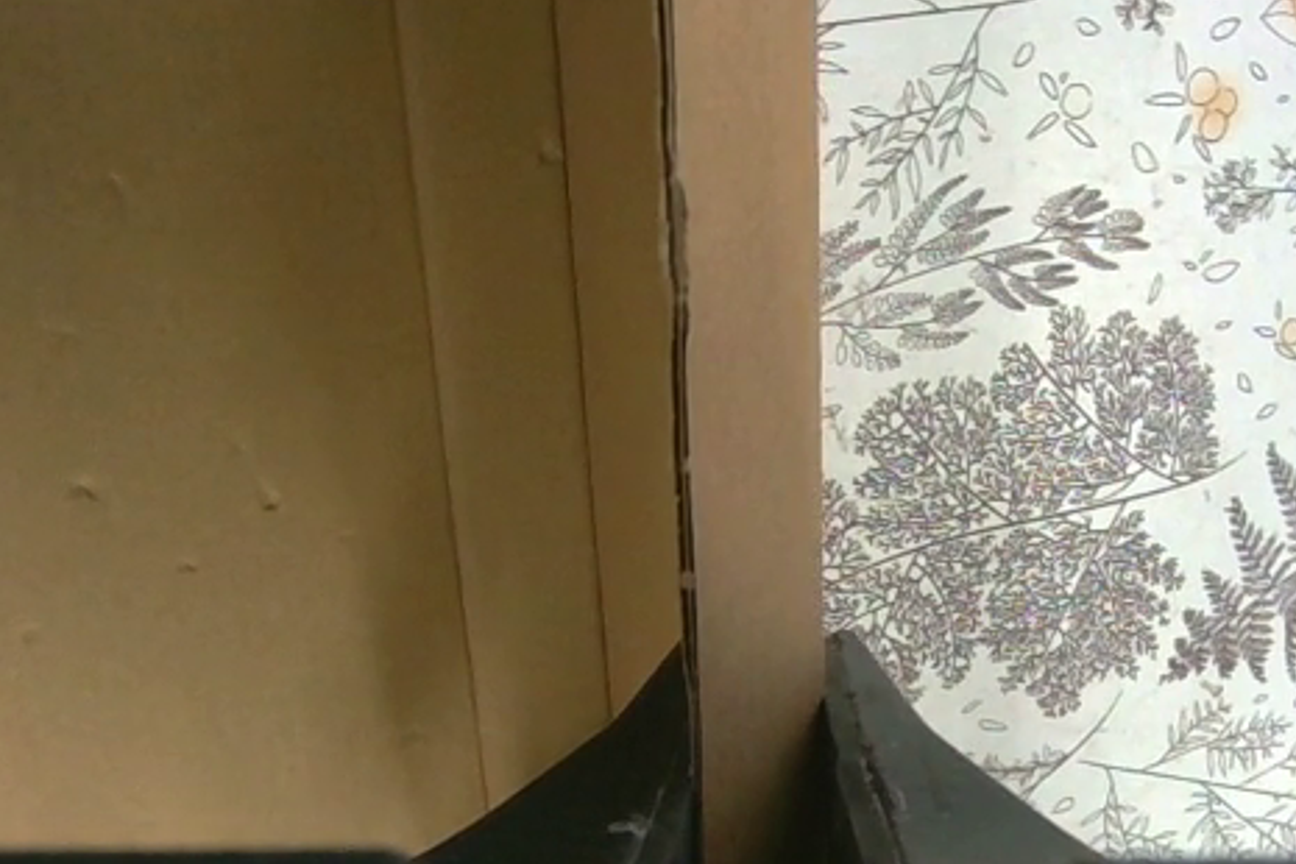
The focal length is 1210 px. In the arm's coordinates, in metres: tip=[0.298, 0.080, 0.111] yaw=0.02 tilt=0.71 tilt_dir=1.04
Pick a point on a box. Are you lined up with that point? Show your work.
Box: pixel (157, 196)
Spot straight below the gripper: (555, 458)
Error right in the image: about -0.067 m
Error up in the image: about 0.055 m
Image right, in the arm's axes = (cos(yaw), sin(yaw)) = (cos(0.02), sin(0.02)) = (1.000, 0.020)
Image up, in the arm's axes = (-sin(yaw), cos(yaw)) = (-0.020, 1.000)
Move = error right * image right + error up * image up = -0.067 * (1.000, 0.020) + 0.055 * (-0.020, 1.000) = (-0.068, 0.054) m
Goal = tip + move = (0.298, 0.080) + (-0.068, 0.054) = (0.230, 0.134) m
Length of the move = sqrt((-0.068)^2 + 0.054^2) = 0.087 m
Lined up (within 0.02 m)? 0.087 >= 0.02, so no
